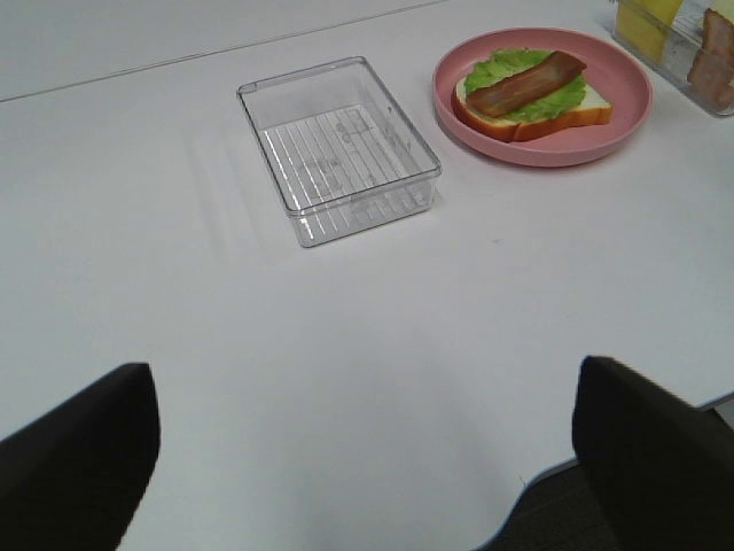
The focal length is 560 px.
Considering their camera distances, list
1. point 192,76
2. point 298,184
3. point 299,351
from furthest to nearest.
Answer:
point 192,76 → point 298,184 → point 299,351

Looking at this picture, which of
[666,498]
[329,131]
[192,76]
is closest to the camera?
[666,498]

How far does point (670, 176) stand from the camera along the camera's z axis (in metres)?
0.512

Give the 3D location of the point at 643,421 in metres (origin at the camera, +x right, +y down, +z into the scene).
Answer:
(0.047, 0.029, 0.095)

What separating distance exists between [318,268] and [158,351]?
13.5 cm

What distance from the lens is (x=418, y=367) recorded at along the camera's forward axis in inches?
15.63

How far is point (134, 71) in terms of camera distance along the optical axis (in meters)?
0.662

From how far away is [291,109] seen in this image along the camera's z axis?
22.92 inches

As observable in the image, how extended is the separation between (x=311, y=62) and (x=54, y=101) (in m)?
0.286

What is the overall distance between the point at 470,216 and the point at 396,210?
6.6 centimetres

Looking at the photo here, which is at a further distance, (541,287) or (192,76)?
(192,76)

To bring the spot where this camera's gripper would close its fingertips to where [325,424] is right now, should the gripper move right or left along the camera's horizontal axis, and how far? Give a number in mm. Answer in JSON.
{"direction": "left", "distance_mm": 26}

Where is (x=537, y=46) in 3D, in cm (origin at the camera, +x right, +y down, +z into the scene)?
(18.9, -22.3, 62.5)

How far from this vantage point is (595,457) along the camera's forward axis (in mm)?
112

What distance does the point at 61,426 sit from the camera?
9.0 centimetres

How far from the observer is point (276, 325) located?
16.77 inches

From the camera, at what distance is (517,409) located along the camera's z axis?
0.374 m

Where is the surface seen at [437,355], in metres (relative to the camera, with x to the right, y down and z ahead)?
(0.052, 0.075, 0.403)

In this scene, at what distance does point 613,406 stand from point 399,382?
0.961ft

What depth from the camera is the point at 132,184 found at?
21.10 inches

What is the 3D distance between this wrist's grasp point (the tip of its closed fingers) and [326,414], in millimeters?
269

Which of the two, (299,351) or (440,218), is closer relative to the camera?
(299,351)

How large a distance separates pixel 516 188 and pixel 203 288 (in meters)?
0.285

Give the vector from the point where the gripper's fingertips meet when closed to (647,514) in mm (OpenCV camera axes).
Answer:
(47, 13, -25)

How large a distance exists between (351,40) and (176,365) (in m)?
0.454

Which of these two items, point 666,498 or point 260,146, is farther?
point 260,146

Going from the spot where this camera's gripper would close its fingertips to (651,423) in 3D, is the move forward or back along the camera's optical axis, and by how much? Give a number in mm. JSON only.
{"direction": "back", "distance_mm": 28}
